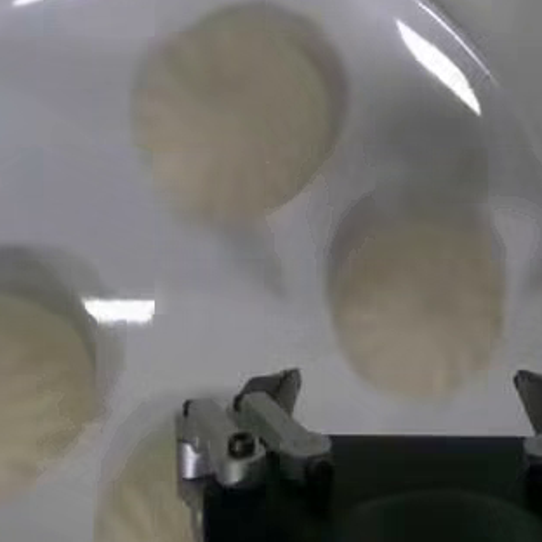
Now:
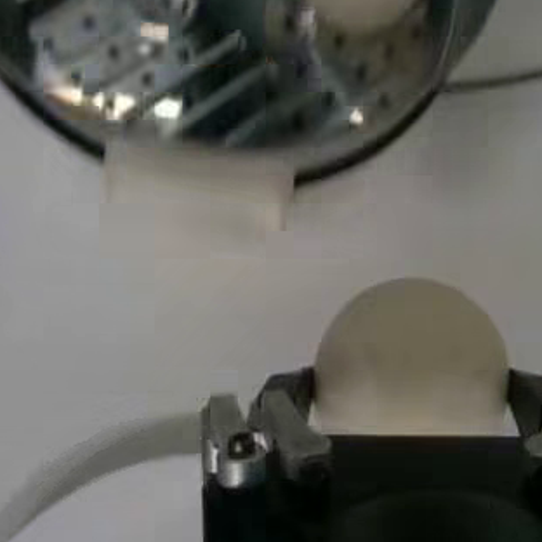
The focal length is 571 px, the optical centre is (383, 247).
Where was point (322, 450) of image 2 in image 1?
on the gripper
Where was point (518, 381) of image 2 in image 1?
on the gripper
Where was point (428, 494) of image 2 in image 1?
on the gripper
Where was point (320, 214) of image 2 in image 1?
out of view
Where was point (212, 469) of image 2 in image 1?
on the gripper
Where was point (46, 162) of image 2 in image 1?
out of view
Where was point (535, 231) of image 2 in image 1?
out of view
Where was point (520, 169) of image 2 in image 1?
out of view
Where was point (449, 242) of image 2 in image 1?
out of view
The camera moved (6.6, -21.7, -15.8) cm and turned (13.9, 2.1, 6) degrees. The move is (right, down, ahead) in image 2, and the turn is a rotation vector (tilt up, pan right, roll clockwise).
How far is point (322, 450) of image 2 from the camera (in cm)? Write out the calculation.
In image 1: it moves with the camera, so can't triangulate
Estimated depth ≈ 14.9 cm
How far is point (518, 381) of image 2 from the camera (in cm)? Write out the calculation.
In image 1: it moves with the camera, so can't triangulate
Estimated depth ≈ 21.9 cm
